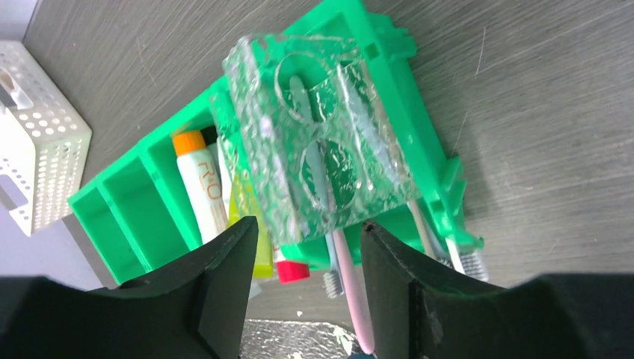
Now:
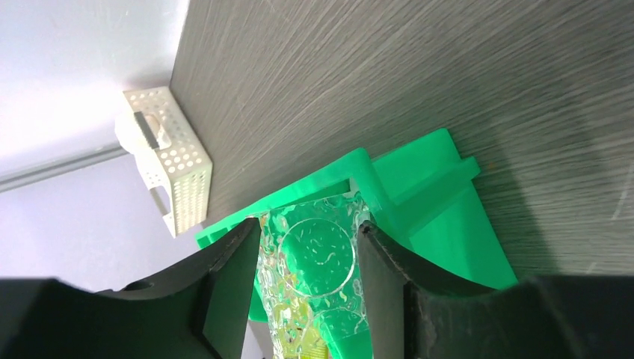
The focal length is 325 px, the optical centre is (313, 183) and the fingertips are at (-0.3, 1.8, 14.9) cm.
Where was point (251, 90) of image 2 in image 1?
[156, 28]
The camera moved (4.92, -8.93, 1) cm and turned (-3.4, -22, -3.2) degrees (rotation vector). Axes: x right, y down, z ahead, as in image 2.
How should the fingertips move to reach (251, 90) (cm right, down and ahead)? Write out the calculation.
In image 1: (156, 28)
Lens distortion: small
Corrected for the turn = (156, 28) rotated by (3.4, 22, 3.2) degrees = (298, 15)
Disparity in y = 15 - 90 = -75 px
Pixels from centre = 15 - 183 = -168 px
Depth = (focal length · move down - pixels from centre · move ahead) / disparity = (325 · (-8.93) - (-168) · 1) / (-75) = (-2902.25 - (-168)) / (-75) = -2734.25 / (-75) = 36.5 cm
Right of the camera = (x - centre x) · depth / focal length = (251 - 313) · 36.5 / 325 = -7.0 cm
Down from the camera = (y - centre y) · depth / focal length = (90 - 183) · 36.5 / 325 = -10.4 cm
Offset = (right, down, depth) - fingertips = (-7.0, -10.4, 36.5) - (-0.3, 1.8, 14.9) = (-6.7, -12.2, 21.6) cm
Between the fingers? no
